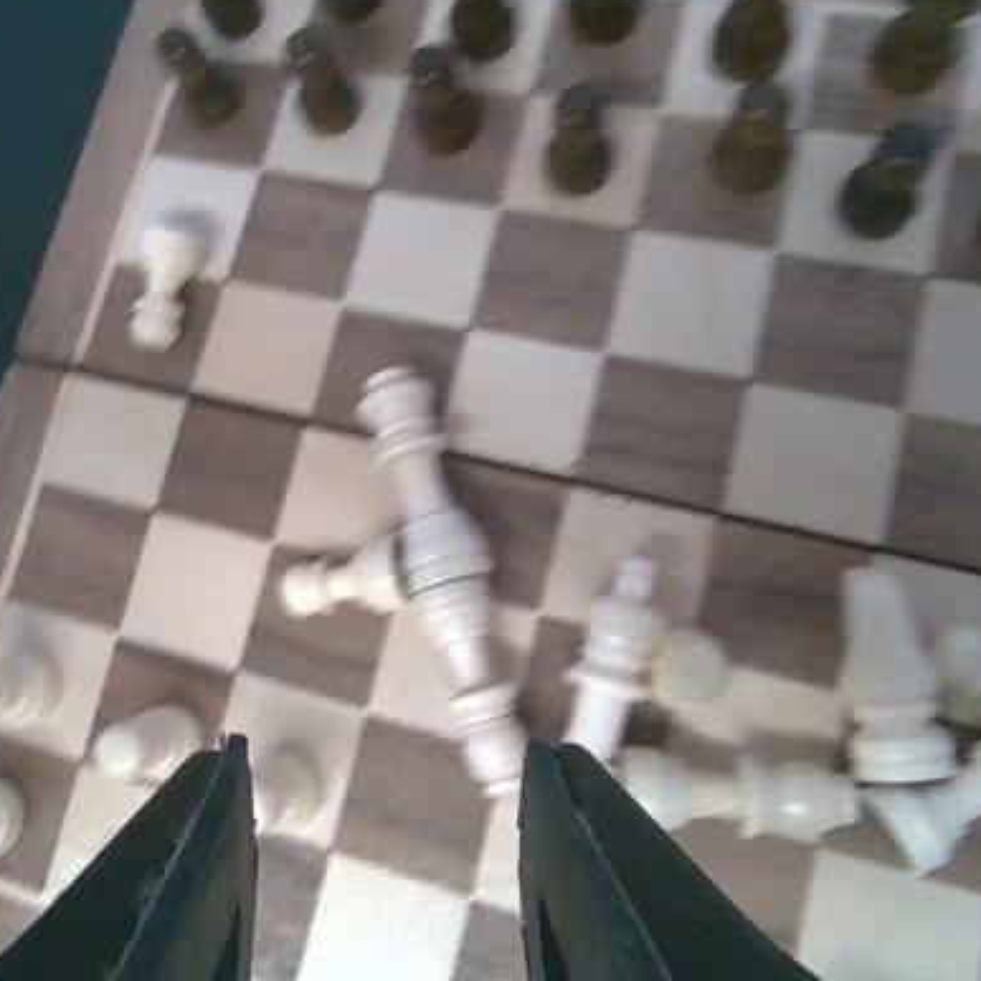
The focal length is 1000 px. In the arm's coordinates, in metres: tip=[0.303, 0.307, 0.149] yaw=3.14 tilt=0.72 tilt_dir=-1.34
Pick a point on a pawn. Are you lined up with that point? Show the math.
Pawn: at (878, 201)
Where the gripper would land if lowered straight down: (489, 751)
Offset right in the image ≈ 0.082 m
Offset up in the image ≈ 0.107 m
Image right, in the arm's axes = (cos(yaw), sin(yaw)) = (cos(3.14), sin(3.14)) = (-1.000, 0.002)
Image up, in the arm's axes = (-sin(yaw), cos(yaw)) = (-0.002, -1.000)
Move = offset right × image right + offset up × image up = 0.082 × (-1.000, 0.002) + 0.107 × (-0.002, -1.000) = (-0.082, -0.107) m
Target = tip + move = (0.303, 0.307) + (-0.082, -0.107) = (0.221, 0.200) m
Distance to move = √((-0.082)² + (-0.107)²) = 0.135 m
Lined up (within 0.02 m)? 0.135 ≥ 0.02, so no
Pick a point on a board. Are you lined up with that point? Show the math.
Board: at (754, 396)
Where the gripper would land if lowered straight down: (489, 751)
Offset right in the image ≈ 0.057 m
Offset up in the image ≈ 0.071 m
Image right, in the arm's axes = (cos(yaw), sin(yaw)) = (cos(3.14), sin(3.14)) = (-1.000, 0.002)
Image up, in the arm's axes = (-sin(yaw), cos(yaw)) = (-0.002, -1.000)
Move = offset right × image right + offset up × image up = 0.057 × (-1.000, 0.002) + 0.071 × (-0.002, -1.000) = (-0.057, -0.071) m
Target = tip + move = (0.303, 0.307) + (-0.057, -0.071) = (0.246, 0.236) m
Distance to move = √((-0.057)² + (-0.071)²) = 0.091 m
Lined up (within 0.02 m)? 0.091 ≥ 0.02, so no
